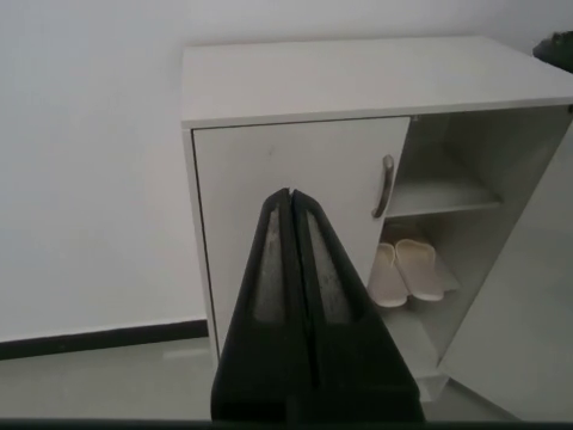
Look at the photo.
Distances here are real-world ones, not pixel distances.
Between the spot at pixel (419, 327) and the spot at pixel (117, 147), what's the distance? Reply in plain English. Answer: ~30.9 in
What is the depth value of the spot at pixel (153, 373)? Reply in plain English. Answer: The camera is 37.6 in from the spot at pixel (153, 373).
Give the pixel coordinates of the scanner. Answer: I don't see the scanner anywhere in the frame.
